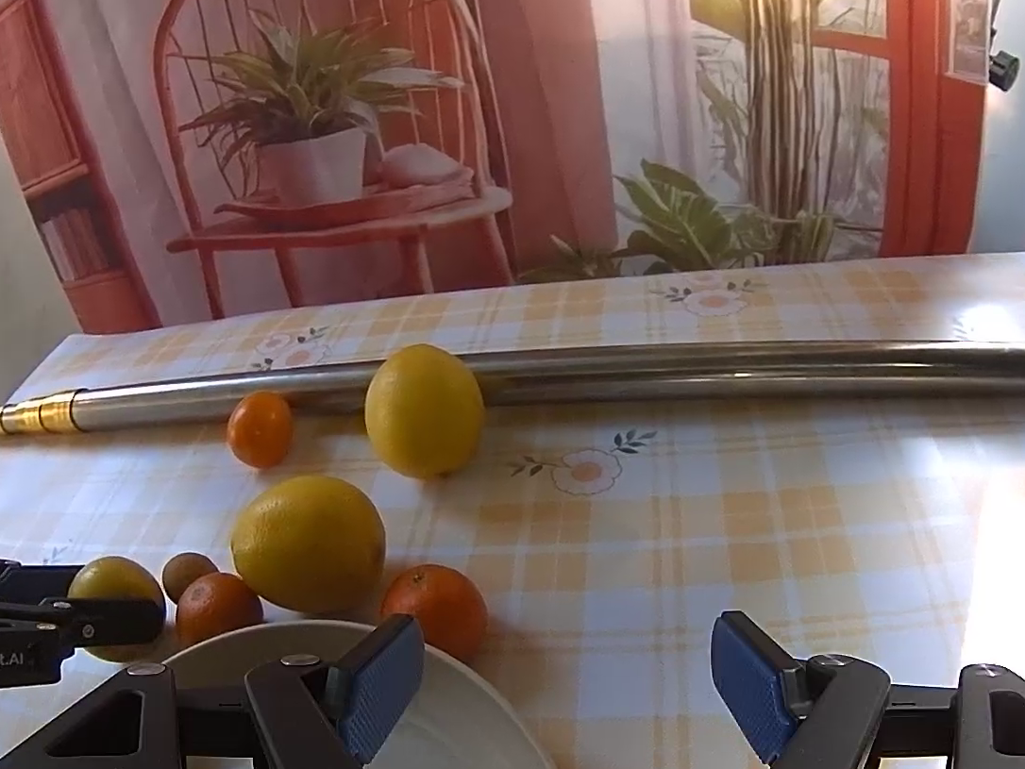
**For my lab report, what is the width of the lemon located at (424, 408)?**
2.1 inches

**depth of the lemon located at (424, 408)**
11.7 inches

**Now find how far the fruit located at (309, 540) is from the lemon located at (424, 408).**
3.2 inches

